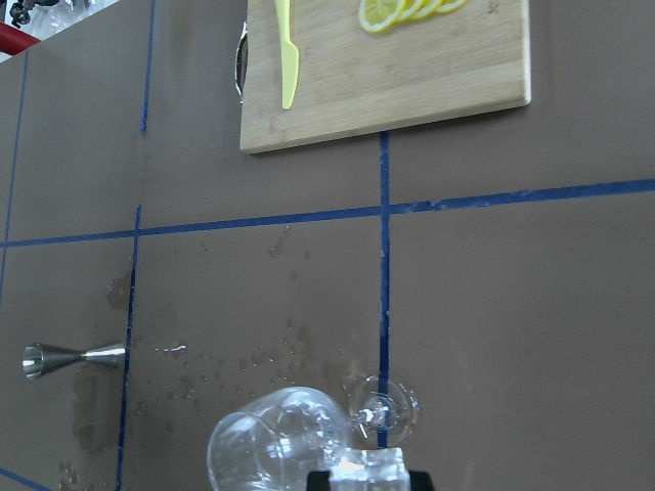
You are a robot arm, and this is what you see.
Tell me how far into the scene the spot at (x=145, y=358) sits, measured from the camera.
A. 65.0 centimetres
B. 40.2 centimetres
A.
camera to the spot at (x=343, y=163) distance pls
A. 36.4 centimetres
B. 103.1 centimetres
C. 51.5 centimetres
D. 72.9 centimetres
C.
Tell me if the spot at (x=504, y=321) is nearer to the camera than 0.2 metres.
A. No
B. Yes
A.
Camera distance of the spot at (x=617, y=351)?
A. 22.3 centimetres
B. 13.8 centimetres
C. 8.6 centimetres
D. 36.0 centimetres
D.
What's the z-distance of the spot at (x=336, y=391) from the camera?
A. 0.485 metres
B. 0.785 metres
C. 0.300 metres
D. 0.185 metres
A.
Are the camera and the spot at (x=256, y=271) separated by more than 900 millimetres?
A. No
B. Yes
A.
